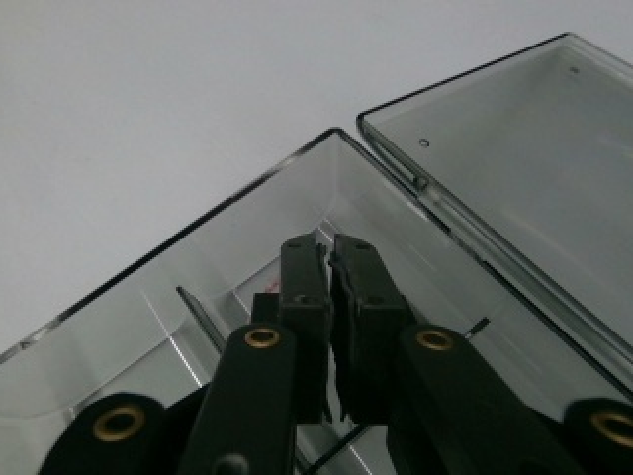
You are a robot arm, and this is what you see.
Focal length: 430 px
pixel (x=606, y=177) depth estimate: 15.9 cm.
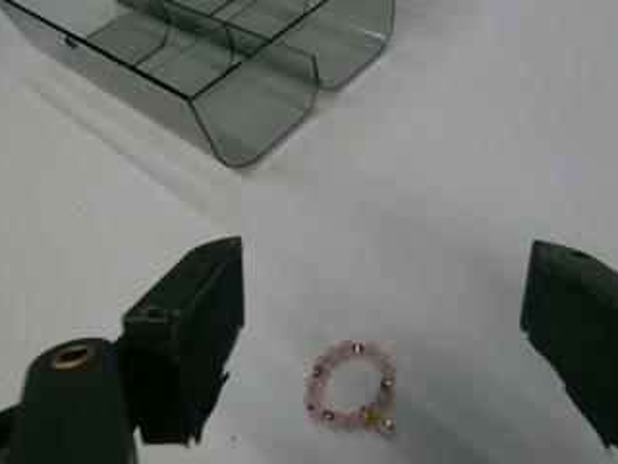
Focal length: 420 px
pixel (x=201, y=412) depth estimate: 7.3 cm.
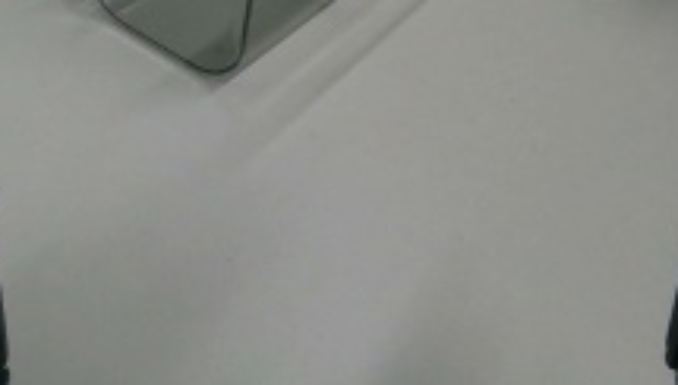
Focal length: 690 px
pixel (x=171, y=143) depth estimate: 18.9 cm.
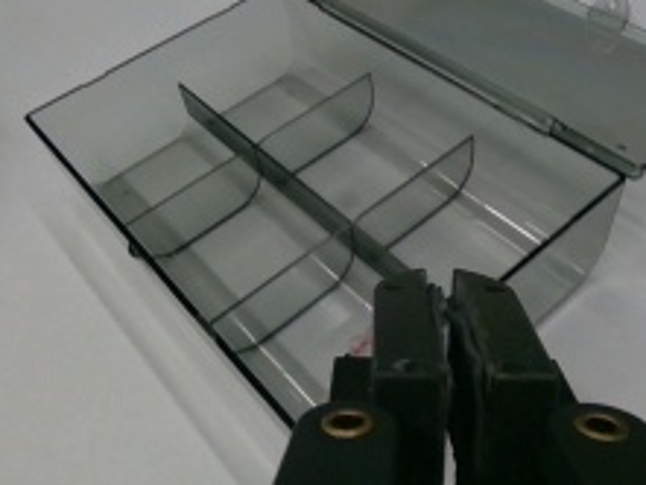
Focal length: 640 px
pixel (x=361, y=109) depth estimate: 27.5 cm.
